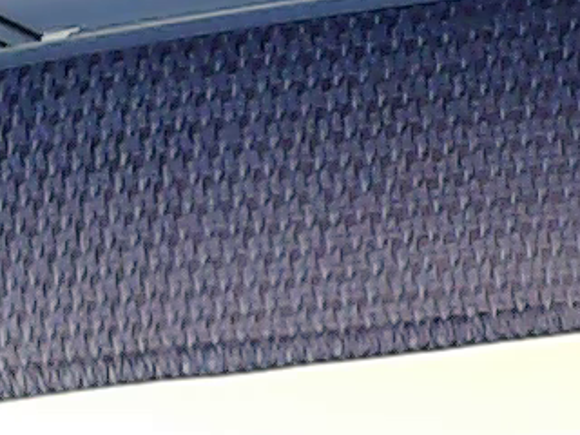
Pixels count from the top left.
the depth at point [64, 332]? Roughly is fine.

13 inches

Guess how far point [497, 289] is from the lens. Roughly is fine.

13 inches

What's the range from the camera to point [160, 414]? Roughly is fine.

14 inches

